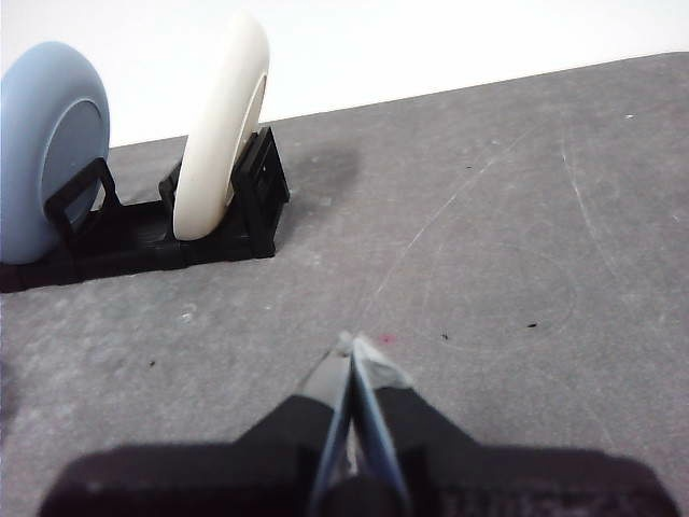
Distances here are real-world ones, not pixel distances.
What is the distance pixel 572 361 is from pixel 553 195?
19.2 centimetres

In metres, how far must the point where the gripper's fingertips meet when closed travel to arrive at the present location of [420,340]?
0.177

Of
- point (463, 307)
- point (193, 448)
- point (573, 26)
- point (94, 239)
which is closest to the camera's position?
point (193, 448)

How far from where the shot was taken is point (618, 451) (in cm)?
22.1

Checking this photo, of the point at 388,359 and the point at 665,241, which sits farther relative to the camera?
the point at 665,241

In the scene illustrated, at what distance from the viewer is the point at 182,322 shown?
362mm

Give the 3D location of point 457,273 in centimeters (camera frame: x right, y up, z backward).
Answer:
(7.6, -1.2, -35.4)

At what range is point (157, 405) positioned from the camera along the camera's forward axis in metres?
0.297

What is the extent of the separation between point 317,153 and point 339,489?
53.2cm

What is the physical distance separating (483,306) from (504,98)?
427 mm

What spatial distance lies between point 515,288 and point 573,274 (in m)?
0.040

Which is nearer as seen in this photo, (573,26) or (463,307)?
(463,307)

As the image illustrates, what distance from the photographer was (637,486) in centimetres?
5.3

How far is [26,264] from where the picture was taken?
0.434 m

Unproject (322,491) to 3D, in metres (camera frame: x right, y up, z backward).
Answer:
(-0.005, -0.039, -0.081)

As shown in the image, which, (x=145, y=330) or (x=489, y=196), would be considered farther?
(x=489, y=196)

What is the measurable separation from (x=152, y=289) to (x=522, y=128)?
42.5cm

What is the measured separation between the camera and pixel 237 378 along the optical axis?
30.4cm

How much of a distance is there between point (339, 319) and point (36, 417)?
0.657 ft

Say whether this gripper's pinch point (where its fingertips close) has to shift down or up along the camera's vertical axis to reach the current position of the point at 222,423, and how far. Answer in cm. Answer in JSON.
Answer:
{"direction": "down", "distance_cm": 6.9}

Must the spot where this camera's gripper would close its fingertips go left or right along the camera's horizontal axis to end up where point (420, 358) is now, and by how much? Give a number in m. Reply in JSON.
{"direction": "right", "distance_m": 0.040}

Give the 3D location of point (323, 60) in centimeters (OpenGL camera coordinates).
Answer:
(-4.4, 29.0, -71.8)

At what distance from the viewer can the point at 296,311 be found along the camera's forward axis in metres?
0.350

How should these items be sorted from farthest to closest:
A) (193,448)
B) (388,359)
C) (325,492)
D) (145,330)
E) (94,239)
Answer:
(94,239)
(145,330)
(388,359)
(325,492)
(193,448)

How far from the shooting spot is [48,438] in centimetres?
28.9

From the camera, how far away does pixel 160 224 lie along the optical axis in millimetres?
500

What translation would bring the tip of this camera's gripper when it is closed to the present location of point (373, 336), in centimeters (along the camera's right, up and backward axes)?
(1.3, -2.6, -18.0)
